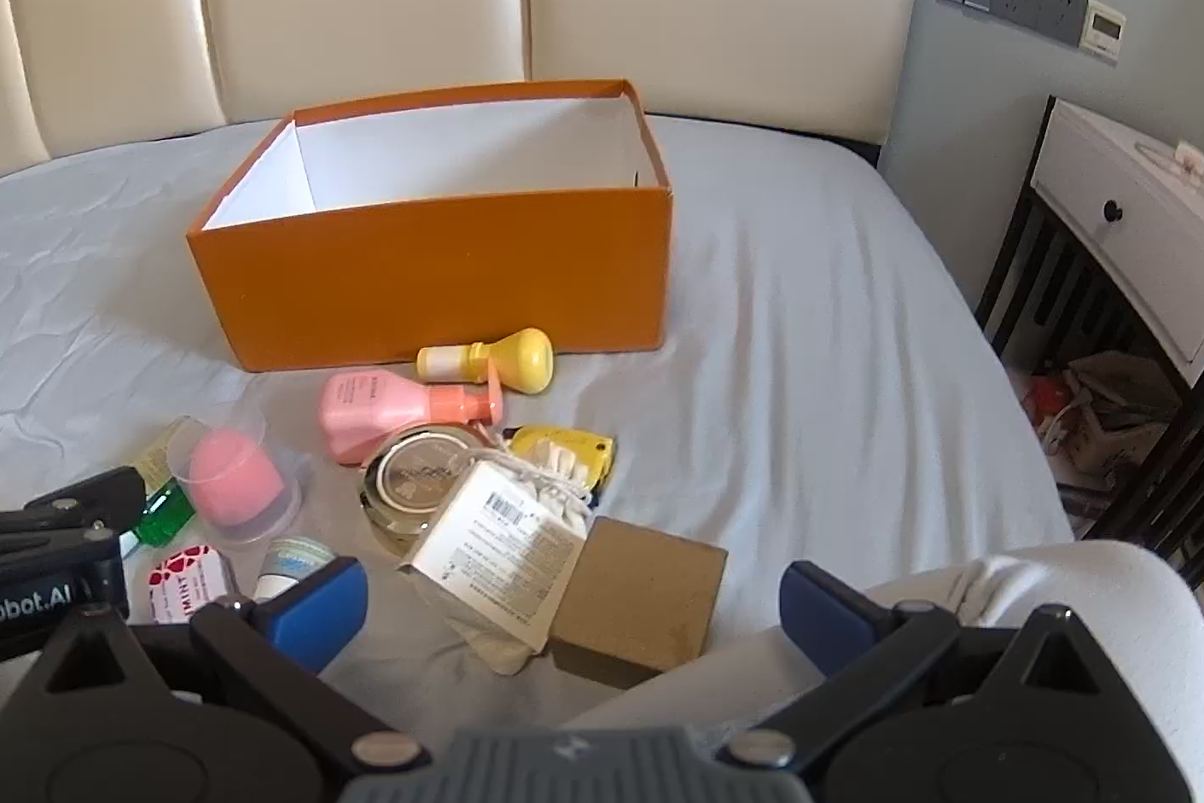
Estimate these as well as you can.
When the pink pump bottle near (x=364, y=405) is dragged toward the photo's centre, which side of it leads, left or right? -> right
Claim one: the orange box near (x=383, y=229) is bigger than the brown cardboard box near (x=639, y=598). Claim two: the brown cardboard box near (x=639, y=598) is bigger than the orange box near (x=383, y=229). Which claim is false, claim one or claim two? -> claim two
